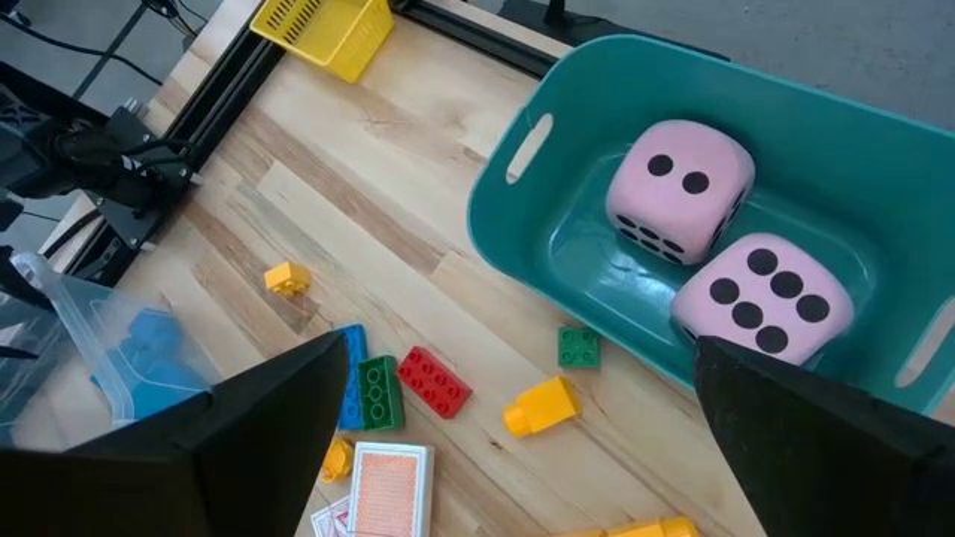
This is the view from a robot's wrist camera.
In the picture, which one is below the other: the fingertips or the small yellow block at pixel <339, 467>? In the picture, the small yellow block at pixel <339, 467> is below the fingertips.
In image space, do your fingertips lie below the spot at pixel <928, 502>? No.
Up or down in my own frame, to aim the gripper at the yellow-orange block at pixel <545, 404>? To aim directly at the yellow-orange block at pixel <545, 404>, the end effector must shift, in its own frame, down.
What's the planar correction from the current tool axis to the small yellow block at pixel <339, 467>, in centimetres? In the gripper frame, pointing the fingers straight at the small yellow block at pixel <339, 467> calls for a shift of 13.7 centimetres to the left and 26.6 centimetres down.
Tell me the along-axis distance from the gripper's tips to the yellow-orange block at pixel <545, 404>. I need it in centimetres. 21.9 centimetres more.
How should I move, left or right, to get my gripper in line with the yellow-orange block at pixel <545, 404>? Looks like right.
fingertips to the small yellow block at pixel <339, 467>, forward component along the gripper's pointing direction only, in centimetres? The small yellow block at pixel <339, 467> is 25.1 centimetres ahead.
